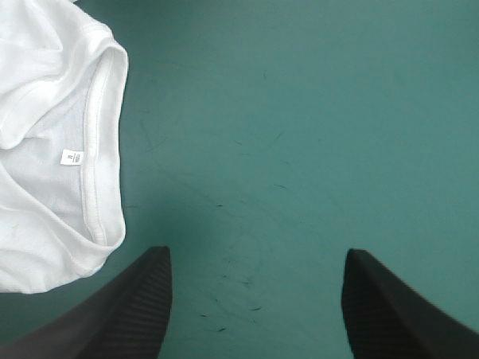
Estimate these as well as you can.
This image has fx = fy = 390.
<question>Do you need to move left to be aligned with the small white label at (72, 158)? (yes/no)</question>
<answer>yes</answer>
<question>For alignment with the white T-shirt at (64, 64), how should the TCP move sideways and vertically in the tool frame? A rough figure will do.</question>
<answer>left 145 millimetres and up 44 millimetres</answer>
<question>How far ahead, along the approach direction, is the small white label at (72, 158) from the gripper fingers? A rough figure will do.</question>
<answer>180 millimetres</answer>
<question>Tell me the distance from the viewpoint to the white T-shirt at (64, 64). A rough figure will do.</question>
<answer>301 millimetres</answer>
